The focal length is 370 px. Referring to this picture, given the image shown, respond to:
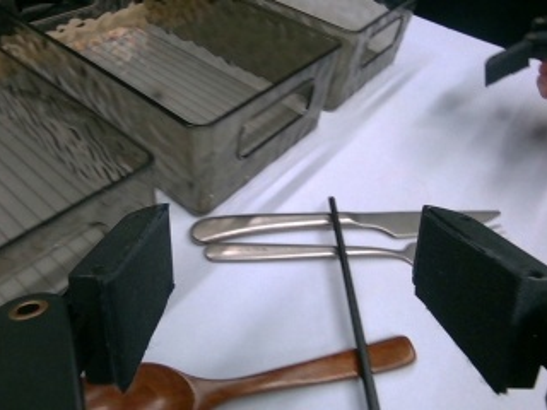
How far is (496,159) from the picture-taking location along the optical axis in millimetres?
336

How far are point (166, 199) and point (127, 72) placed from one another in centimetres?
16.7

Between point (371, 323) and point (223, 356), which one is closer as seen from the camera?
point (223, 356)

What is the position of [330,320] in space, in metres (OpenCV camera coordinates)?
(0.033, 0.066, 0.215)

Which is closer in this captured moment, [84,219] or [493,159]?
[84,219]

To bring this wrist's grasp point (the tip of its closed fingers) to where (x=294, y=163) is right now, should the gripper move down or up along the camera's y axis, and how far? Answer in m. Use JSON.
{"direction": "up", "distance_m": 0.041}

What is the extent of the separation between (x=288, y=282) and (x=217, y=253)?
47 mm

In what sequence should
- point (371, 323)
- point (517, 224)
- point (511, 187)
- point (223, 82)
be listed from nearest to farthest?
point (371, 323)
point (517, 224)
point (511, 187)
point (223, 82)

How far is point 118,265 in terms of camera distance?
0.223 feet

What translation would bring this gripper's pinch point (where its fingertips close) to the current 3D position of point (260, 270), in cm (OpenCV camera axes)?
(-1.4, 3.3, 11.5)

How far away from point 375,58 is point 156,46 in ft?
0.736

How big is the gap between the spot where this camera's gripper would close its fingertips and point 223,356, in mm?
111

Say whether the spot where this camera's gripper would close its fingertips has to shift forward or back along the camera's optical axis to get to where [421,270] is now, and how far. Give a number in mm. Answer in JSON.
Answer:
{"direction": "back", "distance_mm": 21}

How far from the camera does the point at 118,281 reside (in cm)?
6.7

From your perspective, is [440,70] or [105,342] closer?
[105,342]

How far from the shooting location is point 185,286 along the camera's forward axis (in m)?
0.215

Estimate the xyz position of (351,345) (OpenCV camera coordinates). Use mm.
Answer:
(43, 78, 206)

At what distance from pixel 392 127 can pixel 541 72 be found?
0.137 meters

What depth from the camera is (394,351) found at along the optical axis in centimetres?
20.1

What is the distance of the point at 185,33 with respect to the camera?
1.246 ft

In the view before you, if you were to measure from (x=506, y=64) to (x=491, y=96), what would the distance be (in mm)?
85

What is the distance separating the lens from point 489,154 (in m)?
0.339

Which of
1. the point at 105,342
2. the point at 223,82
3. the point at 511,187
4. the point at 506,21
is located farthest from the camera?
the point at 506,21

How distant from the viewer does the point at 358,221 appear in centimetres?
26.2

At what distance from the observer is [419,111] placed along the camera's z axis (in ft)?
1.212

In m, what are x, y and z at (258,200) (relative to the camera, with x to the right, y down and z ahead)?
(-0.011, -0.003, 0.266)

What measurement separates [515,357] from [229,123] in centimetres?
17.3
